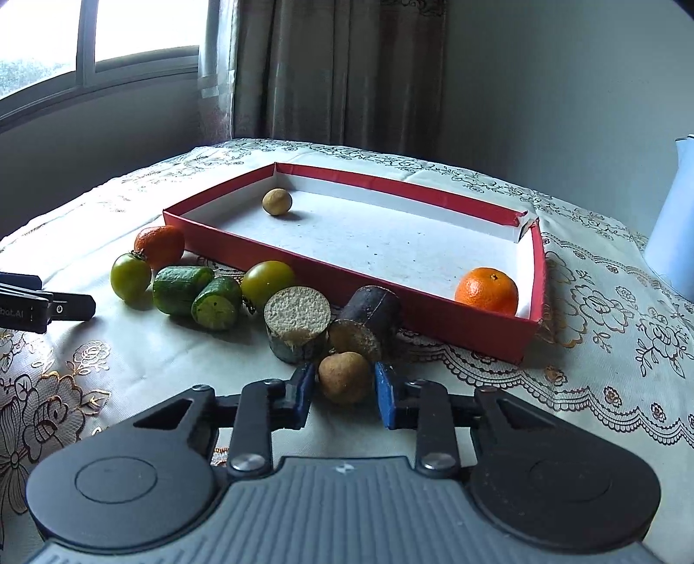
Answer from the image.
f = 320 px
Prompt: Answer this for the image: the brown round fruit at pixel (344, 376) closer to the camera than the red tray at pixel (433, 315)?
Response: yes

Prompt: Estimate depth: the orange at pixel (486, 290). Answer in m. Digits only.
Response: 0.189

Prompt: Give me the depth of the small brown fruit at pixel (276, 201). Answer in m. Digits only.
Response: 0.318

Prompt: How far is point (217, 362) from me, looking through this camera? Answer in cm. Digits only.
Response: 17.1

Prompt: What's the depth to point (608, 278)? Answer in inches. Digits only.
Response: 11.1

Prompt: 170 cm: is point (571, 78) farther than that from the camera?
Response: no

